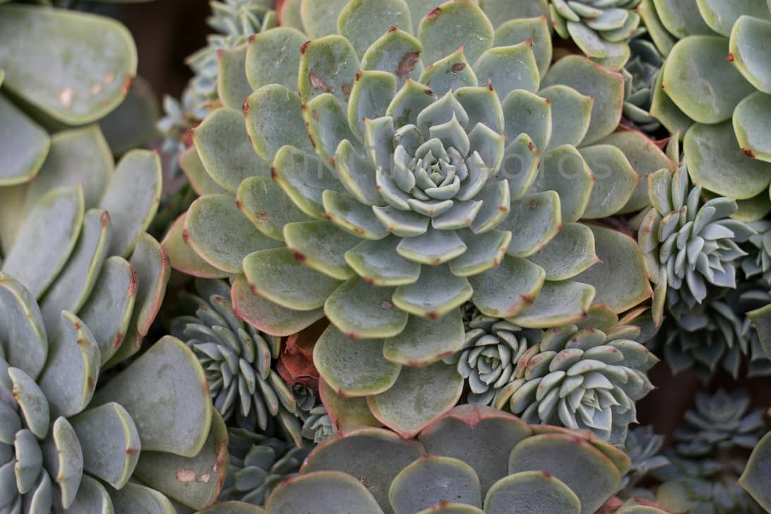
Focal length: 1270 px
closer: the small succulent rosette at x=412, y=181 or the thick fleshy leaf at x=61, y=59: The small succulent rosette
real distance pixel x=671, y=10 to pixel x=717, y=215: 6.6 centimeters
dist the thick fleshy leaf at x=61, y=59 to the small succulent rosette at x=412, y=181: 14.3 centimeters
pixel x=717, y=215 observed depth: 36.5 centimeters
